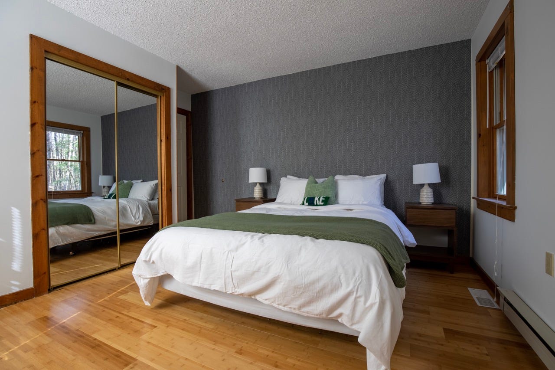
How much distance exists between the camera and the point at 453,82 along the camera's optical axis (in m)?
3.00

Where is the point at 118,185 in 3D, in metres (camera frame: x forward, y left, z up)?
(2.87, 1.72, 0.00)

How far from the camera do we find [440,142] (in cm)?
305

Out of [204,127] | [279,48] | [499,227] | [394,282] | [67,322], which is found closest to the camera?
[394,282]

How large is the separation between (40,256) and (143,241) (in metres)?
0.99

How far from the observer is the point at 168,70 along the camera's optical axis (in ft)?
11.3

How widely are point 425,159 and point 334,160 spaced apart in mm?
1069

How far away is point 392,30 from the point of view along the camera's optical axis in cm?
275

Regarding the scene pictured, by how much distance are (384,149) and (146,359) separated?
3.08m

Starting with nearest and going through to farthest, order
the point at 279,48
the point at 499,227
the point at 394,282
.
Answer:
the point at 394,282 < the point at 499,227 < the point at 279,48

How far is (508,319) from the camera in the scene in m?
1.73

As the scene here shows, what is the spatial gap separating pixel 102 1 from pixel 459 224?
13.7 ft

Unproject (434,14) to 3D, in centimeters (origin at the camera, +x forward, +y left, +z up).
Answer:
(251, -149, 161)

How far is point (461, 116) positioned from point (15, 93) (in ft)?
13.8

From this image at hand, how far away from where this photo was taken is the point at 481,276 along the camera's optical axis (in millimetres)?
2502

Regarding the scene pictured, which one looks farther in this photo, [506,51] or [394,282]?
[506,51]

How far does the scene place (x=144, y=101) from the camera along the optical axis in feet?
10.4

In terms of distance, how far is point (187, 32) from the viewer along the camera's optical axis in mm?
2771

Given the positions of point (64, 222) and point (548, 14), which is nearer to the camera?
point (548, 14)

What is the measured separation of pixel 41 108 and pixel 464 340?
136 inches

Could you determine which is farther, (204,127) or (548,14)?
(204,127)

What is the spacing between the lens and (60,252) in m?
2.38

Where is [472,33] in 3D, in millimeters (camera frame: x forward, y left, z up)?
(2818, -2074, 1611)
